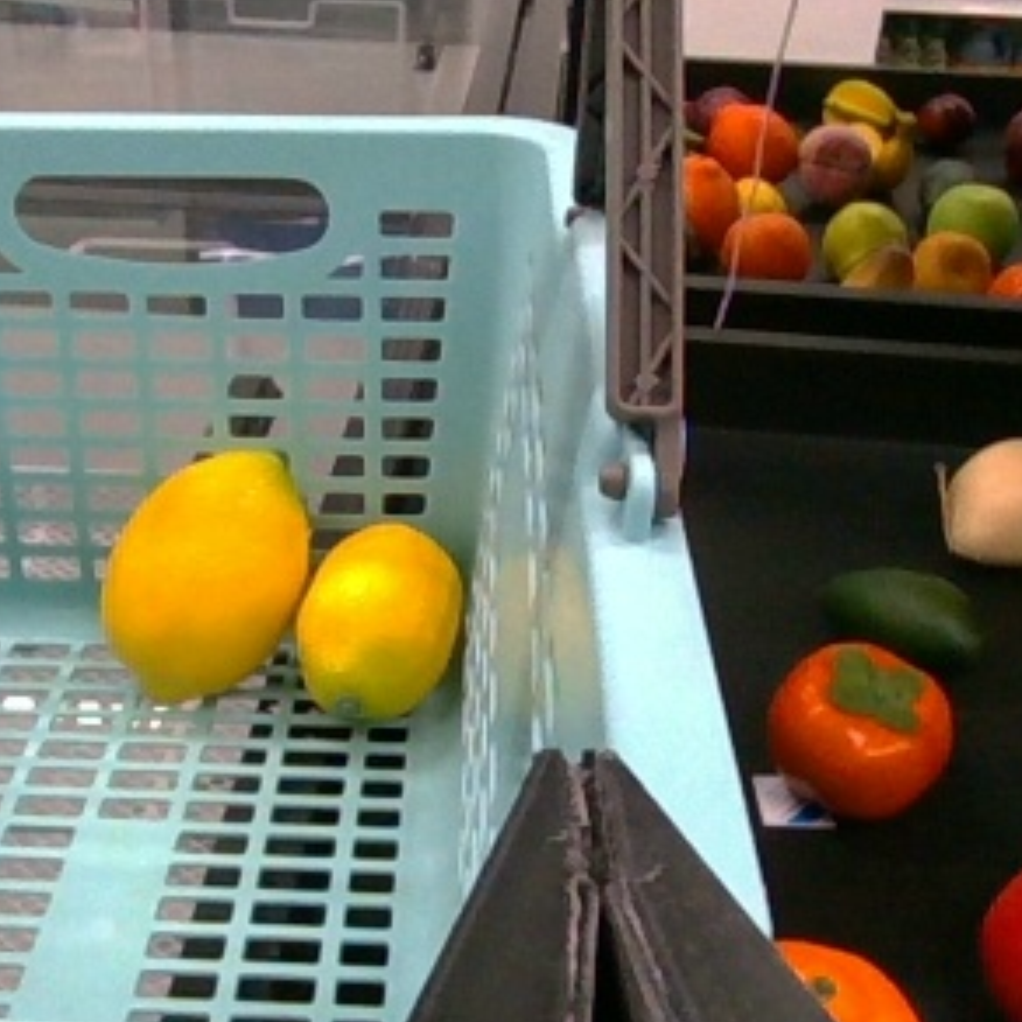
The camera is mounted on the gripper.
**Question:** Which side of centre, right or left, is the only one the larger lemon at pixel (211, 558) is present in?
**Answer:** left

**Question:** Which way, left or right in the camera's view, would the larger lemon at pixel (211, 558) move if kicked on the side turned toward the smaller lemon at pixel (383, 610)?
**Answer:** left

